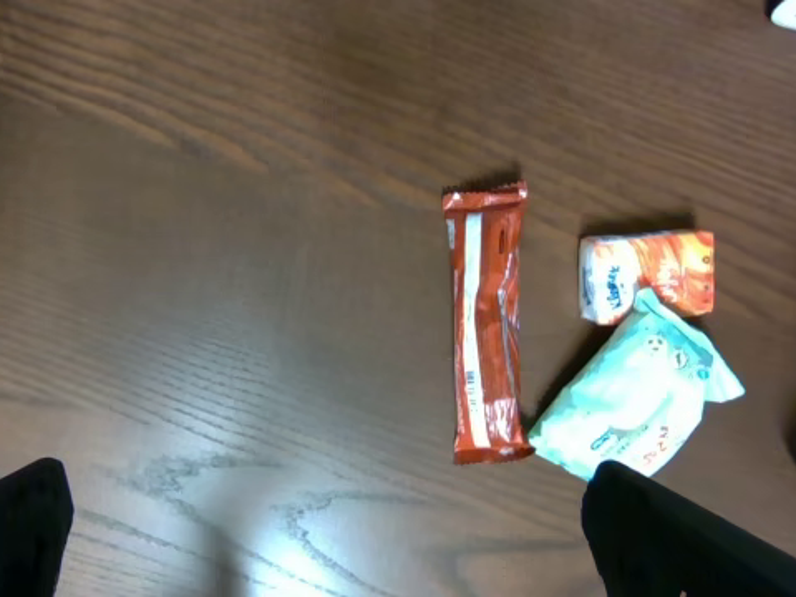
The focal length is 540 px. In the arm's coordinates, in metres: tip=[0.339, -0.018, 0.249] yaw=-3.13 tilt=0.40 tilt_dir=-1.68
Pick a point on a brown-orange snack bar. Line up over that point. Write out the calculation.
Brown-orange snack bar: at (481, 213)
Spot straight below the gripper: (302, 326)
Error right in the image ≈ 0.111 m
Error up in the image ≈ 0.075 m
Image right, in the arm's axes = (cos(yaw), sin(yaw)) = (cos(-3.13), sin(-3.13)) = (-1.000, -0.012)
Image up, in the arm's axes = (-sin(yaw), cos(yaw)) = (0.012, -1.000)
Move = error right × image right + error up × image up = 0.111 × (-1.000, -0.012) + 0.075 × (0.012, -1.000) = (-0.110, -0.076) m
New position = tip + move = (0.339, -0.018) + (-0.110, -0.076) = (0.229, -0.094) m
Distance to move = √((-0.110)² + (-0.076)²) = 0.134 m
Already lined up (within 0.02 m)? 0.134 ≥ 0.02, so no
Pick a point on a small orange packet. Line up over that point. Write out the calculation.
Small orange packet: at (662, 262)
Spot straight below the gripper: (302, 326)
Error right in the image ≈ 0.219 m
Error up in the image ≈ 0.045 m
Image right, in the arm's axes = (cos(yaw), sin(yaw)) = (cos(-3.13), sin(-3.13)) = (-1.000, -0.012)
Image up, in the arm's axes = (-sin(yaw), cos(yaw)) = (0.012, -1.000)
Move = error right × image right + error up × image up = 0.219 × (-1.000, -0.012) + 0.045 × (0.012, -1.000) = (-0.218, -0.048) m
New position = tip + move = (0.339, -0.018) + (-0.218, -0.048) = (0.121, -0.066) m
Distance to move = √((-0.218)² + (-0.048)²) = 0.223 m
Already lined up (within 0.02 m)? 0.223 ≥ 0.02, so no
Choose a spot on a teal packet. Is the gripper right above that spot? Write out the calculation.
Teal packet: at (622, 417)
Spot straight below the gripper: (302, 326)
Error right in the image ≈ 0.195 m
Error up in the image ≈ -0.049 m
Image right, in the arm's axes = (cos(yaw), sin(yaw)) = (cos(-3.13), sin(-3.13)) = (-1.000, -0.012)
Image up, in the arm's axes = (-sin(yaw), cos(yaw)) = (0.012, -1.000)
Move = error right × image right + error up × image up = 0.195 × (-1.000, -0.012) + (-0.049) × (0.012, -1.000) = (-0.196, 0.047) m
New position = tip + move = (0.339, -0.018) + (-0.196, 0.047) = (0.143, 0.029) m
Distance to move = √((-0.196)² + 0.047²) = 0.202 m
Lined up (within 0.02 m)? 0.202 ≥ 0.02, so no
